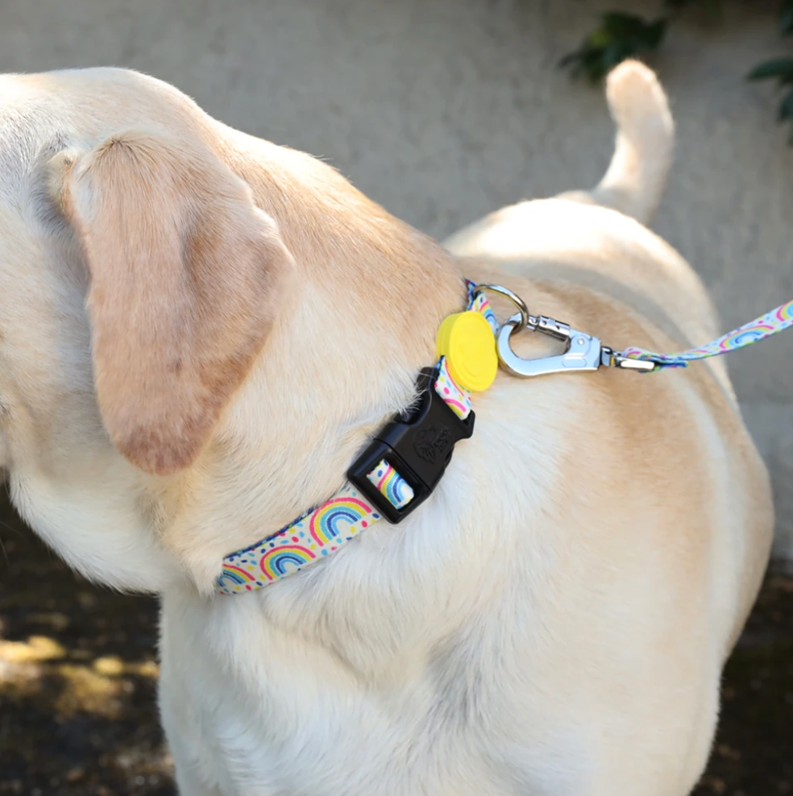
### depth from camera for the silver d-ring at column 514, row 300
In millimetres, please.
579 millimetres

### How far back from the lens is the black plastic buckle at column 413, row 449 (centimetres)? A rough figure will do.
53 centimetres

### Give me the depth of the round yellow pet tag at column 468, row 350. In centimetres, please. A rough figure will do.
55 centimetres

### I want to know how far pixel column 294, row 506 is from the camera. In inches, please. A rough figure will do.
21 inches

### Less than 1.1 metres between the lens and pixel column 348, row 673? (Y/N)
Y

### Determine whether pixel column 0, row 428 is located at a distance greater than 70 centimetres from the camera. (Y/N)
N

